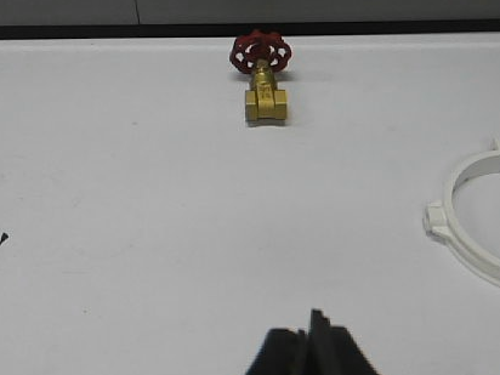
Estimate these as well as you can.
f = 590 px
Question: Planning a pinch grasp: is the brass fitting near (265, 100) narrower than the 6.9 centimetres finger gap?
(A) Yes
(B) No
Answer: (A)

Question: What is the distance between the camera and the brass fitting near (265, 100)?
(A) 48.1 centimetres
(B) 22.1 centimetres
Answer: (A)

